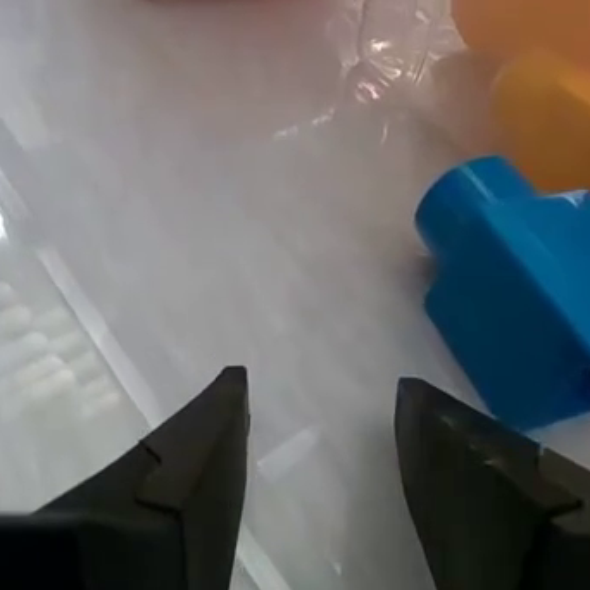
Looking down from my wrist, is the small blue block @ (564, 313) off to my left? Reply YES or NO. NO
